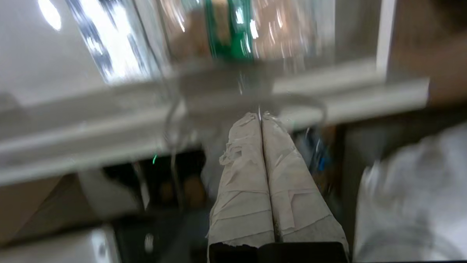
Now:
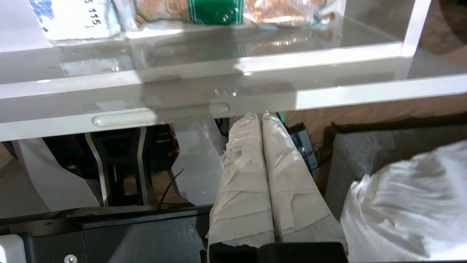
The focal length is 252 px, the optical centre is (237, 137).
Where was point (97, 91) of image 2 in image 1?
[156, 124]
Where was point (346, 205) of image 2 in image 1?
[359, 198]
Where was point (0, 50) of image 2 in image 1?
[71, 94]
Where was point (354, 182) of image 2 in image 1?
[364, 175]
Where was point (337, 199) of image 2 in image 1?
[351, 192]
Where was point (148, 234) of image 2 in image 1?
[201, 222]
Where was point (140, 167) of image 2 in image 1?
[173, 176]
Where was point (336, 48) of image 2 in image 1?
[326, 76]
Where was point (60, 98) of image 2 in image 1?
[131, 131]
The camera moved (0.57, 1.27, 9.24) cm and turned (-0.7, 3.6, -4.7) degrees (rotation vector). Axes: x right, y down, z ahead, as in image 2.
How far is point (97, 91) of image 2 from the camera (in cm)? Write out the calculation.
In image 1: (156, 124)
Lens distortion: small
With the camera's turn undone = (156, 124) rotated by (0.7, -3.6, 4.7) degrees = (140, 113)
Disparity in x = 140 - 97 = 43 px
Pixels from centre = 140 - 237 = -97 px
Depth = (focal length * move right - pixels from centre * move ahead) / disparity = (252 * 0.57 - (-97) * 9.24) / 43 = (143.64 - (-896.28)) / 43 = 1039.92 / 43 = 24.2 cm
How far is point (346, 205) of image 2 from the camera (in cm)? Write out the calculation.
In image 1: (359, 198)
Lens distortion: small
With the camera's turn undone = (359, 198) rotated by (0.7, -3.6, 4.7) degrees = (335, 202)
Disparity in x = 335 - 346 = -11 px
Pixels from centre = 335 - 237 = 98 px
Depth = (focal length * move right - pixels from centre * move ahead) / disparity = (252 * 0.57 - 98 * 9.24) / (-11) = (143.64 - 905.52) / (-11) = -761.88 / (-11) = 69.3 cm
